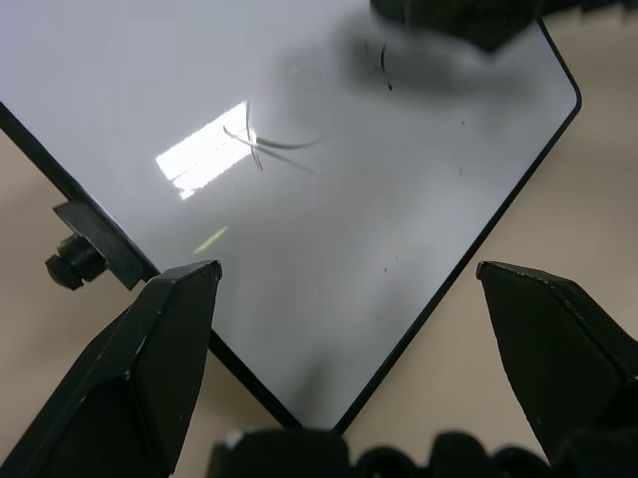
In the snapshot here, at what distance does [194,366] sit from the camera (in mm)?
84

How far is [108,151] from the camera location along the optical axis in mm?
131

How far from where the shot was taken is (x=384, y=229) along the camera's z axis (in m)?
0.180

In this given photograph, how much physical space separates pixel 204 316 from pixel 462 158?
16.4cm

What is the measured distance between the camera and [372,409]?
0.157m

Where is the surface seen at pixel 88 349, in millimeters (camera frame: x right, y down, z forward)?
(-38, 18, 64)

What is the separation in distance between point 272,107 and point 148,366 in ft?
0.411

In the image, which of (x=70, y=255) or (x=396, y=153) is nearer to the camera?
(x=70, y=255)

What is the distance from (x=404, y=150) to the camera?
0.619 ft

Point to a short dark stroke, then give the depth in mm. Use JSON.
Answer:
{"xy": [383, 52], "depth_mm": 187}

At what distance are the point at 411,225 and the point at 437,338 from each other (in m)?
0.053

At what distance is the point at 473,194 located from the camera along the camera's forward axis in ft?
0.681

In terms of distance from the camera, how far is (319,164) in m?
0.169

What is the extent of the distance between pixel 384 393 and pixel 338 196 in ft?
0.279

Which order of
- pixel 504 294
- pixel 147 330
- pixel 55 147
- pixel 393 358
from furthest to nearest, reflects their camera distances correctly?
1. pixel 393 358
2. pixel 55 147
3. pixel 504 294
4. pixel 147 330

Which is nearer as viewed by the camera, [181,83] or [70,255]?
[70,255]

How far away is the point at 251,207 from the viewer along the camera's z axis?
15.3 centimetres

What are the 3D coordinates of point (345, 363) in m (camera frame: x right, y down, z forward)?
(0.011, 0.052, 0.164)
